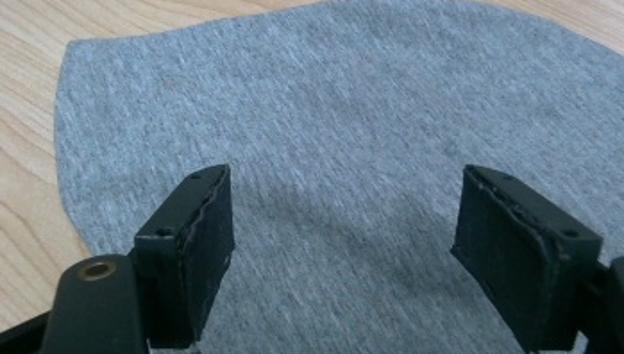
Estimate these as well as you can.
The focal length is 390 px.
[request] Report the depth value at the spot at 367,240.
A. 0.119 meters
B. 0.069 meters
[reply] A
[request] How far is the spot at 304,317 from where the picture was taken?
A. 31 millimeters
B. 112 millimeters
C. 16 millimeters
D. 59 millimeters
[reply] B
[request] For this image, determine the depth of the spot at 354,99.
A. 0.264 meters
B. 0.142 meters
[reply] B
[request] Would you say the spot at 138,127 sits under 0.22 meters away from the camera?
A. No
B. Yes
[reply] B
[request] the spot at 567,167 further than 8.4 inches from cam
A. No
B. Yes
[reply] A
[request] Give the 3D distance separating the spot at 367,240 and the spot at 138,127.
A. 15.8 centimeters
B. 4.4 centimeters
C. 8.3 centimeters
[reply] C
